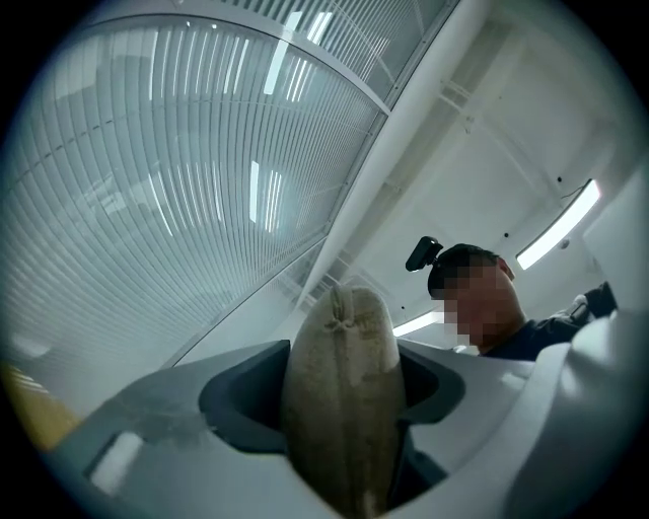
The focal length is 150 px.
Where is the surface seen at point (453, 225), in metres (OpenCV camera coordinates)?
(1.670, -0.466, 1.676)

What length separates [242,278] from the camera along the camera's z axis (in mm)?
749

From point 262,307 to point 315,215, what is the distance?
936mm

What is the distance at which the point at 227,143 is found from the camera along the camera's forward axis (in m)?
0.27

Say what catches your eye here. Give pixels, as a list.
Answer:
- case (345, 404)

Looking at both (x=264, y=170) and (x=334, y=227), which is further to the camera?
(x=334, y=227)

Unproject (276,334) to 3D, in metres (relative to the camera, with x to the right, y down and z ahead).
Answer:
(-0.942, 1.327, 2.496)

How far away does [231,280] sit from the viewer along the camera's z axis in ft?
2.19

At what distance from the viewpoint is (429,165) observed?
146.4cm

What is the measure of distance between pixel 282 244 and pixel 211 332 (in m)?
0.72

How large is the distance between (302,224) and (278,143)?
577 mm

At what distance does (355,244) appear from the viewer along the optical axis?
259.3 cm

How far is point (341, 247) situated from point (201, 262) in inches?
87.85

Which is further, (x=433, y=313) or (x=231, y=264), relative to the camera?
(x=433, y=313)

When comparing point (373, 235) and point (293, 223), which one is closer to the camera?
point (293, 223)

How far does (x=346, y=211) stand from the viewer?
1.36 meters

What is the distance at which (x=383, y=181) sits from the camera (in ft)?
5.93

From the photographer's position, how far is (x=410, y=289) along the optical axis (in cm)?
243.9
